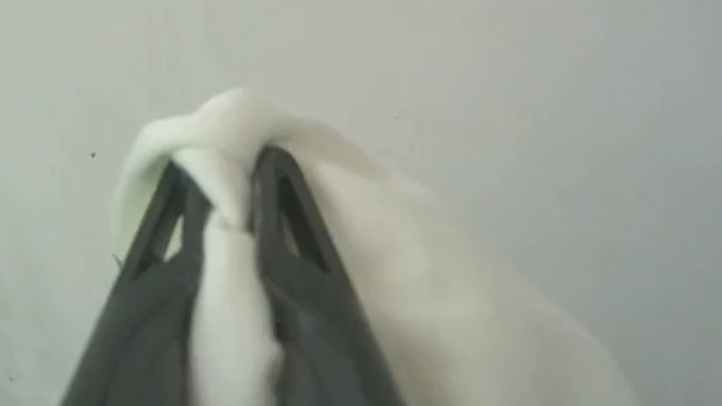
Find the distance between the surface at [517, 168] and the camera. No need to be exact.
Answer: 44 centimeters
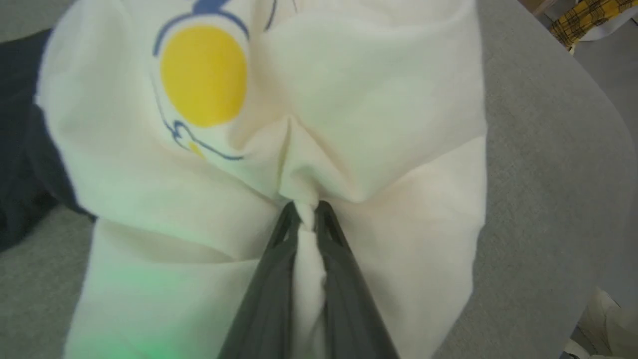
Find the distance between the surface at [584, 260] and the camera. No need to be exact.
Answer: 18 centimeters
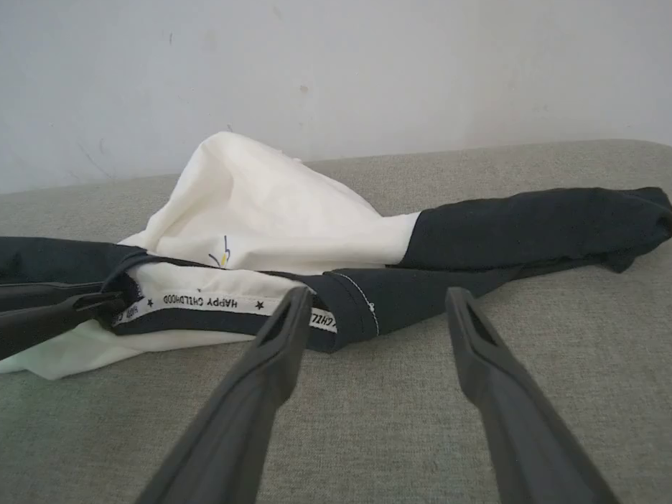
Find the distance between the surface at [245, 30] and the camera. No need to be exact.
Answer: 44 centimeters
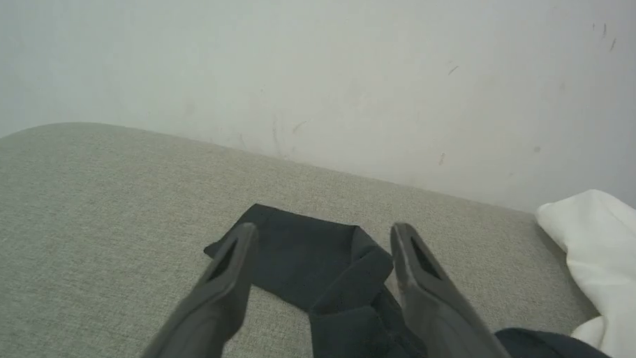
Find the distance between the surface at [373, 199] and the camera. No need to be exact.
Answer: 36 centimeters
